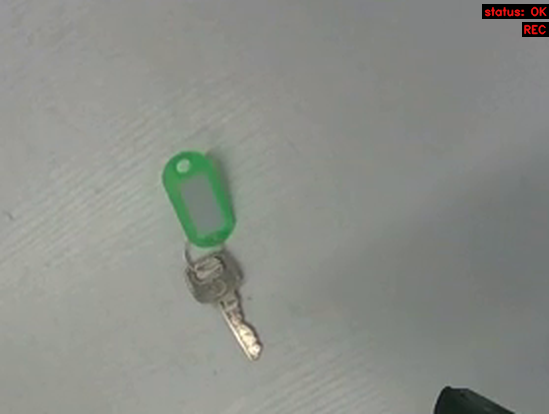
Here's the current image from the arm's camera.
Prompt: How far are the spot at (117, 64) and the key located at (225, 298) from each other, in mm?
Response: It comes to 117 millimetres.

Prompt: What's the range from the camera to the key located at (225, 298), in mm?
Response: Roughly 356 millimetres from the viewpoint.

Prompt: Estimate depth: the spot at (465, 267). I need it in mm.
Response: It's about 346 millimetres away.

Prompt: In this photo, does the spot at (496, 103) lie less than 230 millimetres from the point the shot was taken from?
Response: no

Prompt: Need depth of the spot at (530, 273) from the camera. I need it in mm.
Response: Somewhere near 344 millimetres.

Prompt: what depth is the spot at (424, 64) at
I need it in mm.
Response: That's 344 millimetres.

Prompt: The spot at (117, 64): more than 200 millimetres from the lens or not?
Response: yes

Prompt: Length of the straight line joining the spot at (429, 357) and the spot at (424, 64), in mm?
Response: It's about 128 millimetres.

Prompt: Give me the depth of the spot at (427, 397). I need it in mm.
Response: Roughly 350 millimetres from the viewpoint.

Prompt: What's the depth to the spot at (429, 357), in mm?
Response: Approximately 349 millimetres.

